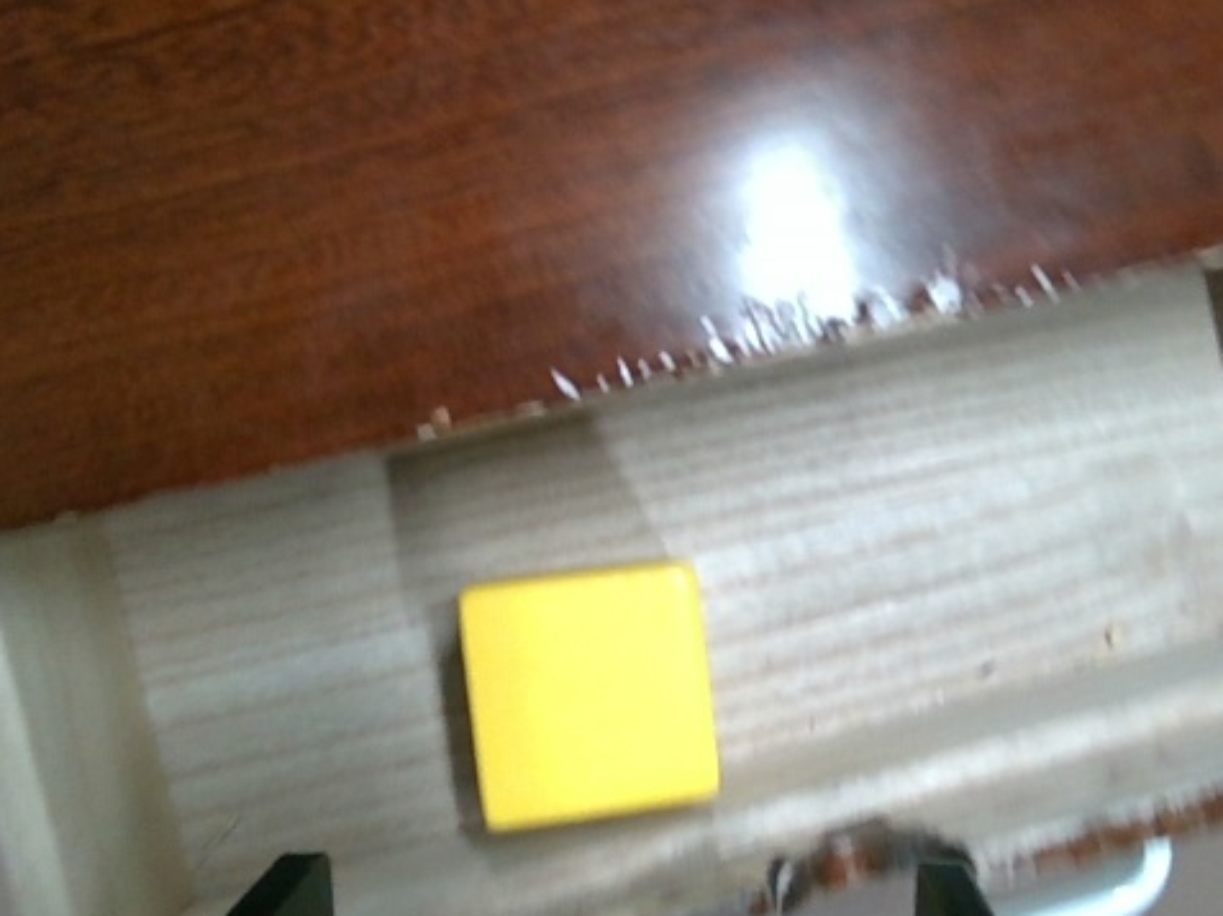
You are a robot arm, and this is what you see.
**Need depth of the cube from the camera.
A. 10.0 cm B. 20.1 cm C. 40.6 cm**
B

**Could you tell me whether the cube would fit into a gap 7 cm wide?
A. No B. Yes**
B

